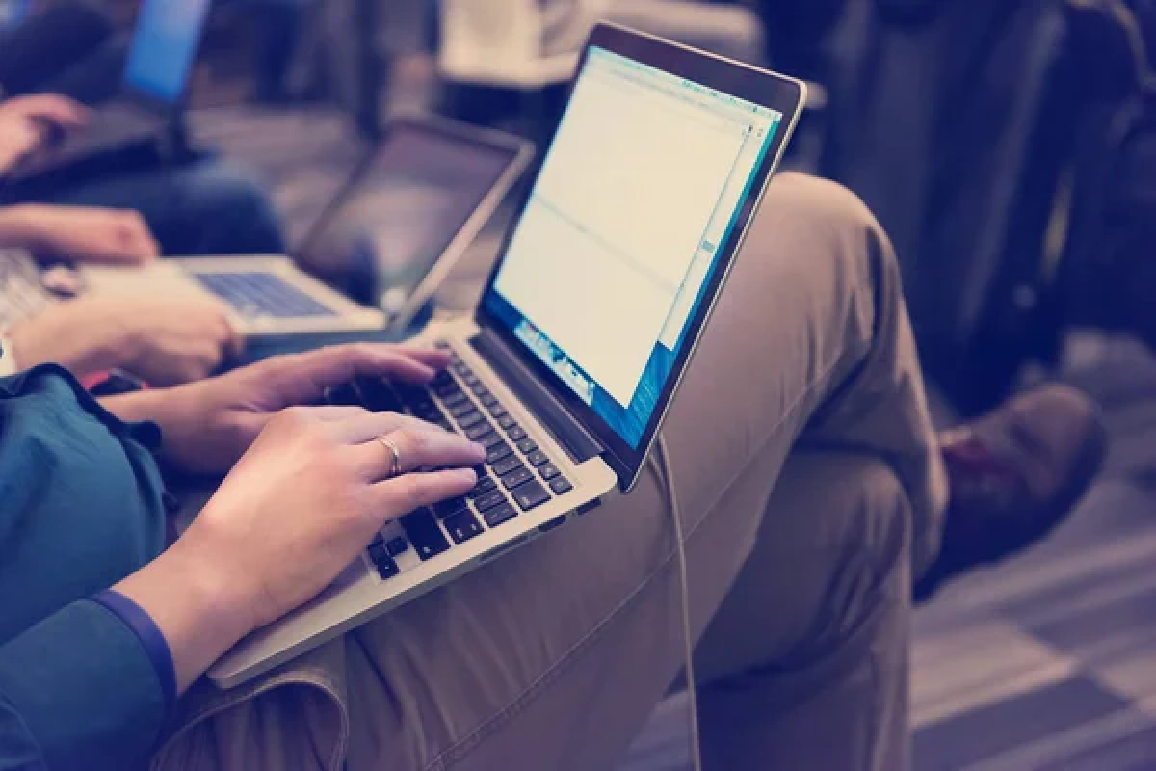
the silver laptop @ (573, 320) distance from viewpoint	83.0 cm
the laptop screen @ (627, 232) distance from lens	80.4 cm
foreground pick, the second laptop keyboard @ (262, 295) vs the laptop keyboard @ (498, 477)	the laptop keyboard
depth to the black shoe	107.0 cm
lens-to-spot at pixel (45, 550) distance	68.5 cm
more distant of the spot at pixel (526, 644) / the spot at pixel (1006, 0)	the spot at pixel (1006, 0)
the spot at pixel (490, 461) range from camera	77.0 cm
